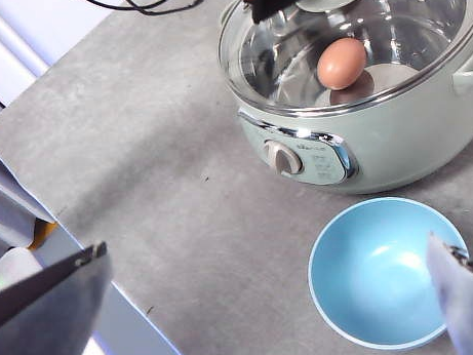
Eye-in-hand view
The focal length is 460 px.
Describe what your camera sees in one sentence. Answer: A pale green electric cooker with a dial on its front holds a brown egg, and a light blue bowl sits near it on a grey surface, with parts of a gripper at the edges of the view.
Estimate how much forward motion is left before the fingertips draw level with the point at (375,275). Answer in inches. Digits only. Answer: 8.5
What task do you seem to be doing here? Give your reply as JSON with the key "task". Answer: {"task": "moving an egg between the cooker and the blue bowl"}
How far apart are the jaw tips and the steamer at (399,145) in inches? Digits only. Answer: 10.3
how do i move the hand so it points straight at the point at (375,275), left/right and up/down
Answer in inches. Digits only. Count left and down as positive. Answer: (-3.4, 6.2)
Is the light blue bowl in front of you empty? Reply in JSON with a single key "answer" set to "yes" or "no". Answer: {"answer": "yes"}
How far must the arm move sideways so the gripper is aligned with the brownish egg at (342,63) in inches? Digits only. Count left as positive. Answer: -2.7
